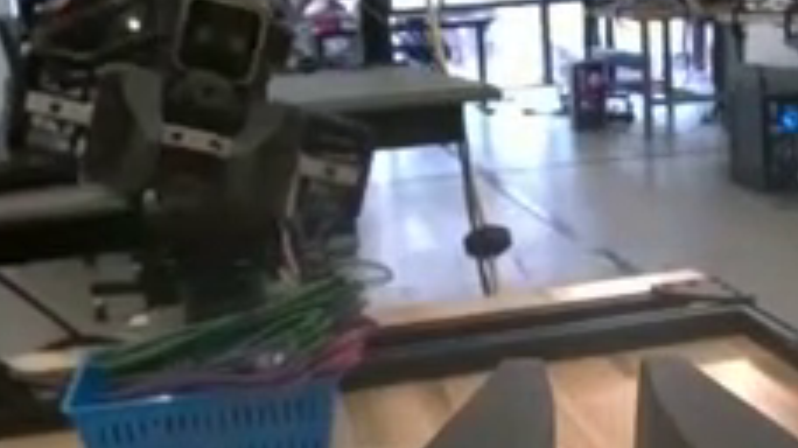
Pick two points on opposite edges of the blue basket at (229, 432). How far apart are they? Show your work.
Actual size ~ 13.6 cm
Opposite edges: (79, 424), (330, 446)
Size in the image = sqrt((330 - 79)**2 + (446 - 424)**2) = 252 px
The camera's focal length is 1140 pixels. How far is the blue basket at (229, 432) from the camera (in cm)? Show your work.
Distance from the camera = focal length * actual size / size in the image = 1140 * 13.6 / 252 = 61.5 cm
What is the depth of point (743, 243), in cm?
457.9
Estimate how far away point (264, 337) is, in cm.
63.9
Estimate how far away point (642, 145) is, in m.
6.26
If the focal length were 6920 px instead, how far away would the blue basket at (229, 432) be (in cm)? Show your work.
Distance from the camera = focal length * actual size / size in the image = 6920 * 13.6 / 252 = 373.5 cm
